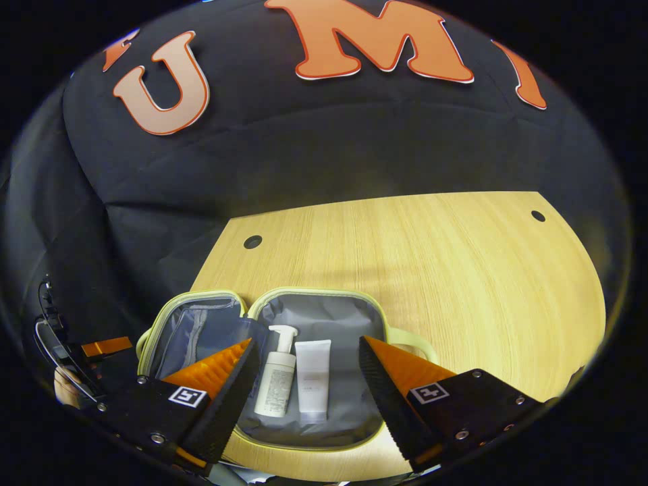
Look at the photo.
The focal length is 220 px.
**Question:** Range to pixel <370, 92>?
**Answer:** 0.319 m

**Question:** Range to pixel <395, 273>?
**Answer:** 0.423 m

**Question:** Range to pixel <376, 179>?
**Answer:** 0.525 m

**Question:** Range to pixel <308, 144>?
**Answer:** 0.431 m

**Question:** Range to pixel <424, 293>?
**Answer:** 0.370 m

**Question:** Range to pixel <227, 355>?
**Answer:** 0.110 m

